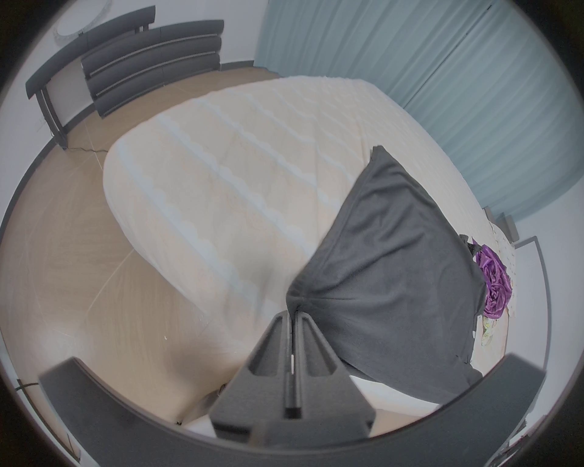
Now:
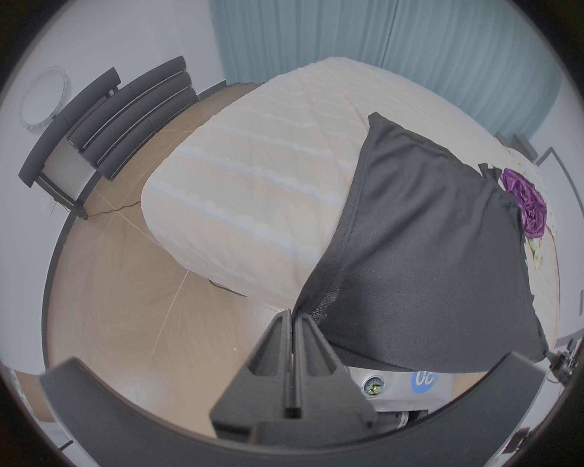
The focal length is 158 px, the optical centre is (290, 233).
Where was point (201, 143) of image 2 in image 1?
[184, 119]
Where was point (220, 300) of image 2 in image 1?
[162, 283]
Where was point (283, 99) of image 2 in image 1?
[292, 102]
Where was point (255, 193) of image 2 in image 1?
[213, 200]
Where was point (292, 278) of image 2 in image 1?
[222, 310]
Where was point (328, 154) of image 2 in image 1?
[312, 180]
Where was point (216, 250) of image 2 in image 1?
[152, 250]
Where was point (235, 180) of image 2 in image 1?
[198, 176]
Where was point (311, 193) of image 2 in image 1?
[274, 221]
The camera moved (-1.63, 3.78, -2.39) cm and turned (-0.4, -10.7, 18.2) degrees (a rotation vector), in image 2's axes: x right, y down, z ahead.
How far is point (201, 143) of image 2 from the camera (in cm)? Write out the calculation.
In image 1: (184, 119)
Lens distortion: too large to triangulate
Depth by eye ≈ 23.4 cm
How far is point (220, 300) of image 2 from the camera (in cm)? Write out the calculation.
In image 1: (162, 283)
Lens distortion: too large to triangulate
Depth by eye ≈ 55.2 cm
